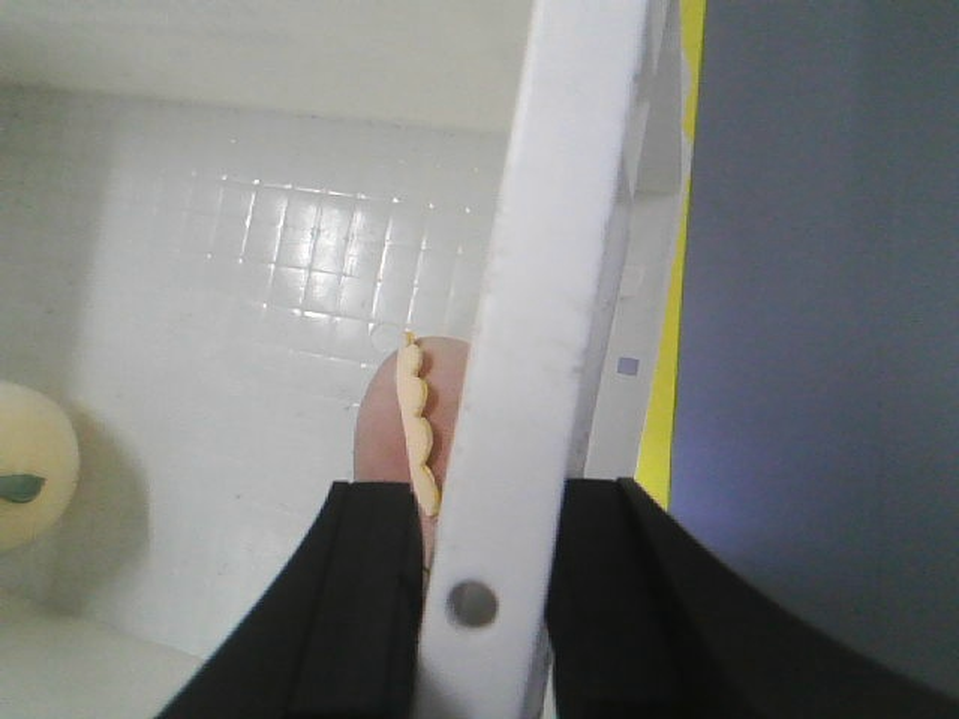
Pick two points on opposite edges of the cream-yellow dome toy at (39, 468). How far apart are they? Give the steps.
Real size ~ 7.8 cm
Endpoints: (39, 393), (39, 534)
Apparent size = 534 - 393 = 141 px
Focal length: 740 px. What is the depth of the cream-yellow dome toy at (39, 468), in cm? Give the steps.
Depth = focal length * real size / apparent size = 740 * 7.8 / 141 = 40.9 cm
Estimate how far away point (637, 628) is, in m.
0.083
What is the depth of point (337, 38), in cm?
27.0
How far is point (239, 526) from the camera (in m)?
0.384
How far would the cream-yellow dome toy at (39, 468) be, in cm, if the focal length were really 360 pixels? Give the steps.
Depth = focal length * real size / apparent size = 360 * 7.8 / 141 = 19.9 cm
